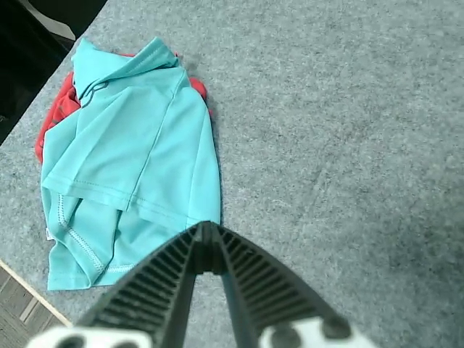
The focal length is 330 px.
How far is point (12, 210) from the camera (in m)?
0.38
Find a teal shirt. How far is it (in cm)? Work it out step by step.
Pixel: (130, 159)
Edge pixels: (41, 167), (215, 151)
Span in pixels = √((215 − 41)² + (167 − 151)²) = 175 px
True span ≈ 17.2 cm
Distance = focal length × true span ÷ span in pixels = 330 × 17.2 ÷ 175 = 32.4 cm
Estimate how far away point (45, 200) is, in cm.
32.8
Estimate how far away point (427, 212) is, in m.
0.27
